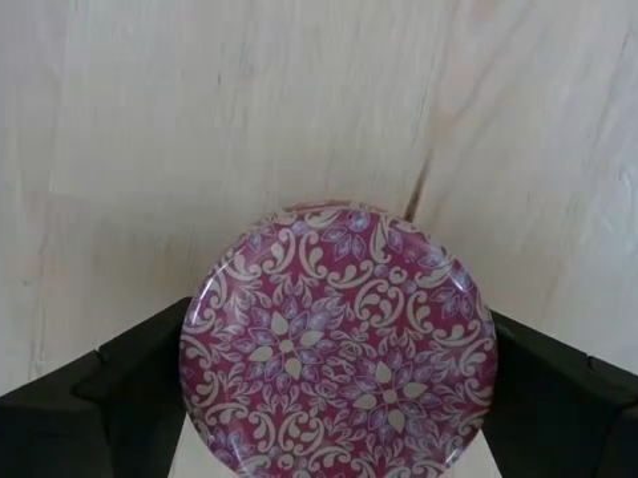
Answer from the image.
[request] How distant is the pink holder located at 338,337 from the gripper fingertips?
[reply] 2.8 cm
